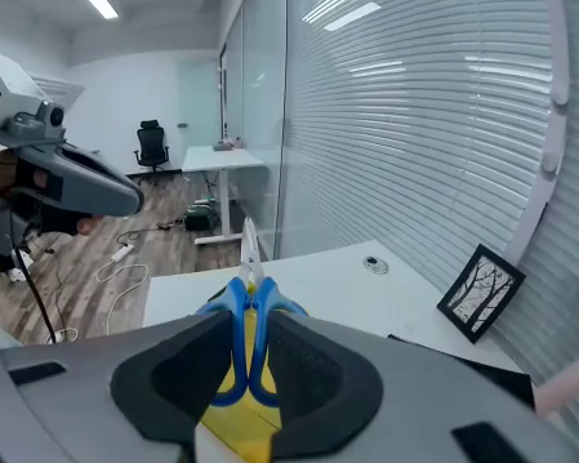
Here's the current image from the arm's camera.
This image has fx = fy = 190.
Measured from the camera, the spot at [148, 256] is 4.8 ft away.
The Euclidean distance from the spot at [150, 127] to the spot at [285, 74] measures 11.0 ft.
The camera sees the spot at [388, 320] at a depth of 1.1 ft.
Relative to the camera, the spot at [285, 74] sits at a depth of 3.0 ft.
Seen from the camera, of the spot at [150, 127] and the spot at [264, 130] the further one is the spot at [150, 127].
